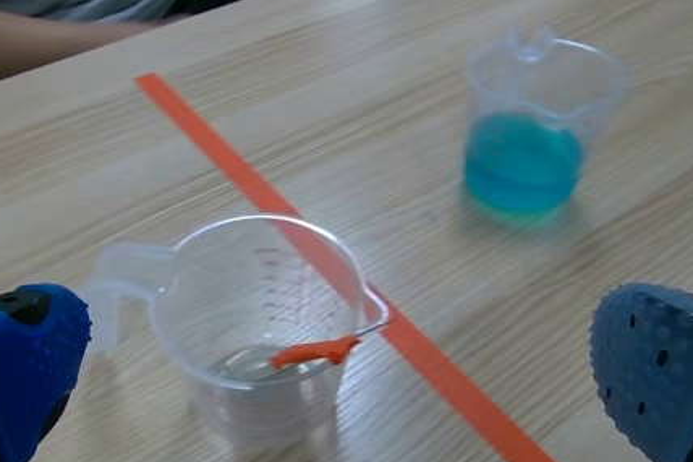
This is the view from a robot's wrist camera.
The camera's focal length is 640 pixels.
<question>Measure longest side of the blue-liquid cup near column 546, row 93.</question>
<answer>11.6 cm</answer>
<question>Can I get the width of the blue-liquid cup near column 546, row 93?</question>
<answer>8.2 cm</answer>
